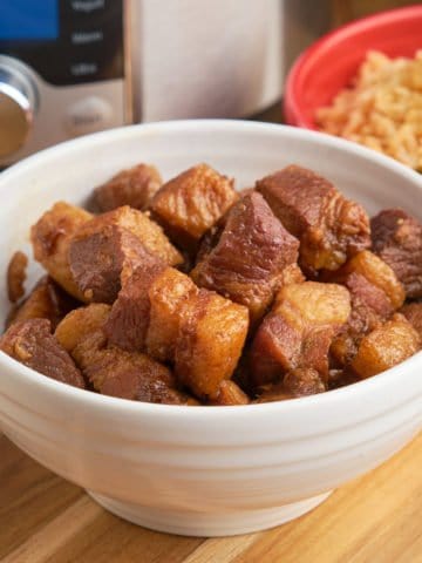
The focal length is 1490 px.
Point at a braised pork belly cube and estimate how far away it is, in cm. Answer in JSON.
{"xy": [179, 326], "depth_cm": 45.8}
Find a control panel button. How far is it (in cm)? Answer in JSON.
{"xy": [88, 116], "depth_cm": 62.5}
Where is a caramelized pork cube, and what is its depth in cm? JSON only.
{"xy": [249, 256], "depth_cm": 48.3}
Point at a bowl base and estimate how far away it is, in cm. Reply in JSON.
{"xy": [206, 519], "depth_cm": 47.7}
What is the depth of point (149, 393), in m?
0.455
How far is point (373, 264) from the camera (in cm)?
50.9
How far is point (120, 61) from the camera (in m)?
0.614
